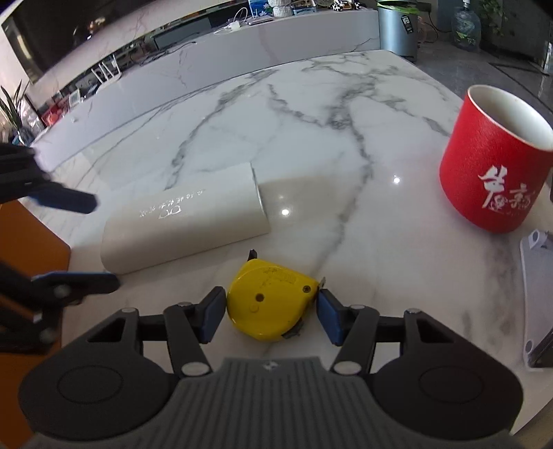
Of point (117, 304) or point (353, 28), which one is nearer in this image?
point (117, 304)

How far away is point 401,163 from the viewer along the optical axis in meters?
0.22

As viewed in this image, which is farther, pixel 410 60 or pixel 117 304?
pixel 410 60

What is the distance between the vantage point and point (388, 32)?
3.587 feet

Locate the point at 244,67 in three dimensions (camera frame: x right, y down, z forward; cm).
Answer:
(-17.1, -102.0, 135.8)

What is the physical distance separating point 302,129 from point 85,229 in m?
0.30

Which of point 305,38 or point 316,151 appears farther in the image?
point 305,38

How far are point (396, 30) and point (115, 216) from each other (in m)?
1.67

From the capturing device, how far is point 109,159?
35.9cm

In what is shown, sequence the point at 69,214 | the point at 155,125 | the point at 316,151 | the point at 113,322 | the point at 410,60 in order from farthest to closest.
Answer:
the point at 410,60 → the point at 155,125 → the point at 69,214 → the point at 316,151 → the point at 113,322

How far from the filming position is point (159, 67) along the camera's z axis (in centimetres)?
122.7

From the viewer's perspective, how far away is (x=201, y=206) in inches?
7.83

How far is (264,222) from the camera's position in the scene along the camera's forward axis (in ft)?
0.65

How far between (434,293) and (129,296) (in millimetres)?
246

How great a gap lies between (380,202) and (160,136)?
319 mm

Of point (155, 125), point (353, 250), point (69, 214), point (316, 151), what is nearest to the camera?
point (353, 250)

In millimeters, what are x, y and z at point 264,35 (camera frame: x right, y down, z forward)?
(-44, -1168, 1208)

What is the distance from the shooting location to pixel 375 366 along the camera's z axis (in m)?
0.13

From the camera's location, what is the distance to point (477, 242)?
0.16 meters

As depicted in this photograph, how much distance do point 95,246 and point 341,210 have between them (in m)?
0.27

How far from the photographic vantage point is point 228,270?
197 mm

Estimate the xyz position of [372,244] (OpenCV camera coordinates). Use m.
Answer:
(0.074, 0.009, 0.182)

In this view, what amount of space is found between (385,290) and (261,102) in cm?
29.5
